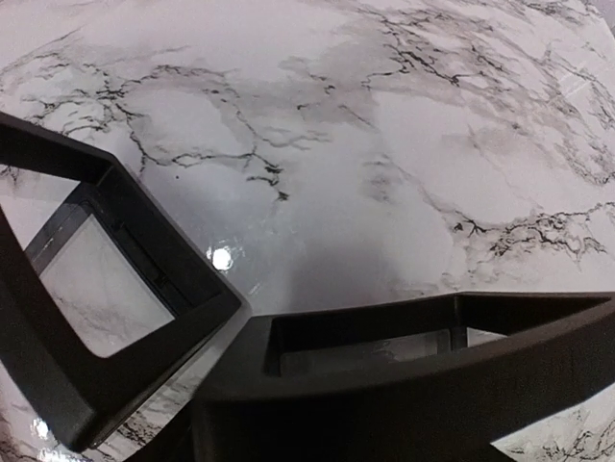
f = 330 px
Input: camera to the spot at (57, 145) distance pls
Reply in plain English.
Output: The camera sees the spot at (57, 145) at a depth of 65 mm.
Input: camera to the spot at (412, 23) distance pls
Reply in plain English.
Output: The camera sees the spot at (412, 23) at a depth of 129 mm.
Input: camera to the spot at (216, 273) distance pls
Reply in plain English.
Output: The camera sees the spot at (216, 273) at a depth of 95 mm.
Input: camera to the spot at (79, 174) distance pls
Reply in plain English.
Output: The camera sees the spot at (79, 174) at a depth of 81 mm.
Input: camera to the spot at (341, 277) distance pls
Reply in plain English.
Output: The camera sees the spot at (341, 277) at a depth of 107 mm.
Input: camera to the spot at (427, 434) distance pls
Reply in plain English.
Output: The camera sees the spot at (427, 434) at a depth of 35 mm.
